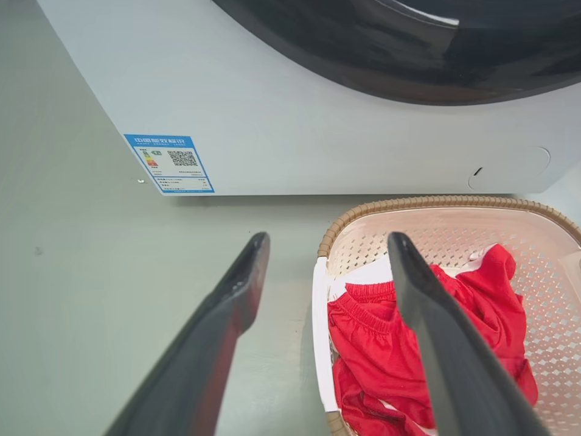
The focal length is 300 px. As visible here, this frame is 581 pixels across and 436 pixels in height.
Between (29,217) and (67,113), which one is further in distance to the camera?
(67,113)

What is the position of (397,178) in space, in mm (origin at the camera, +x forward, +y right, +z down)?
(393, 147, -55)

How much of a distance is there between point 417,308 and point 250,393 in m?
0.321

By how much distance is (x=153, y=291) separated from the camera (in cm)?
40.3

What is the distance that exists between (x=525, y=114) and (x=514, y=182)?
0.475 feet

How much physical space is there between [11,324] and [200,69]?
0.388 metres

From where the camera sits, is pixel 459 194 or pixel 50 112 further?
pixel 50 112

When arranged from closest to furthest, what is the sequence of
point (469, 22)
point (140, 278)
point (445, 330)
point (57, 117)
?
point (445, 330)
point (469, 22)
point (140, 278)
point (57, 117)

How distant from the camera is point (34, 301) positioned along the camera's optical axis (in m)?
0.397

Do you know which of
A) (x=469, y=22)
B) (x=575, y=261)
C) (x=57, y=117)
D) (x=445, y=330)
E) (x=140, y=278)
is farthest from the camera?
(x=57, y=117)

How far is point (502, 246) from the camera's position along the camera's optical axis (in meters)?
0.330

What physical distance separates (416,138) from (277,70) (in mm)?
170

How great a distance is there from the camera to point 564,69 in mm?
209

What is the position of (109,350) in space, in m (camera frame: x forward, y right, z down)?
(0.364, -0.214, 0.158)

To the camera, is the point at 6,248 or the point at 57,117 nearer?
the point at 6,248

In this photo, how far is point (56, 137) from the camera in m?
0.543

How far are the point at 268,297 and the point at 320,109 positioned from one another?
0.243m

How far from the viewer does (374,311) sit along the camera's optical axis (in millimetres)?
315

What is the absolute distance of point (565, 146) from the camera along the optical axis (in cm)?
32.7

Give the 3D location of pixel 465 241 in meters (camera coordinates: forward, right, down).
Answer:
(0.335, 0.213, 0.028)

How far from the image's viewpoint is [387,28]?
0.200 metres

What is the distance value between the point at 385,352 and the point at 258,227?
251 millimetres

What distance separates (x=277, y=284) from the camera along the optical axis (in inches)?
15.92
